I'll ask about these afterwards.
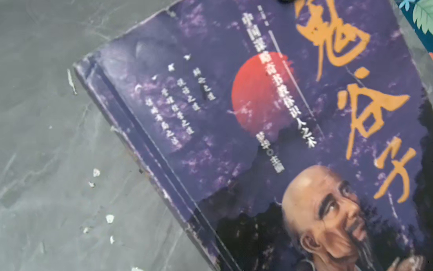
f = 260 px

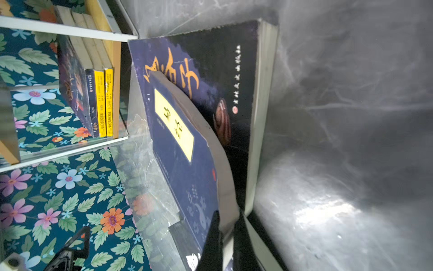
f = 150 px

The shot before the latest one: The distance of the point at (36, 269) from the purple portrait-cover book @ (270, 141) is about 126 mm.
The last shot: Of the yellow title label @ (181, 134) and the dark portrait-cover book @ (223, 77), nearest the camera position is the dark portrait-cover book.
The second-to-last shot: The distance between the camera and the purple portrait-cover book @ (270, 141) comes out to 127 mm.
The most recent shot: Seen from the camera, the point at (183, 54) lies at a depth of 147 mm.
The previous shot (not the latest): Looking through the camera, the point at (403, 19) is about 467 mm away.
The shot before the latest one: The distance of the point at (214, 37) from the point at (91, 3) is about 152 mm.
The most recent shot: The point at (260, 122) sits 114 mm from the camera.
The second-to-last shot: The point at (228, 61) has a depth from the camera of 125 mm.
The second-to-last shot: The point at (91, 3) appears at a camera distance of 231 mm.
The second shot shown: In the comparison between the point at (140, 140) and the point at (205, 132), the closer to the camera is the point at (205, 132).
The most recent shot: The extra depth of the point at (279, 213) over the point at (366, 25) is 56 mm.
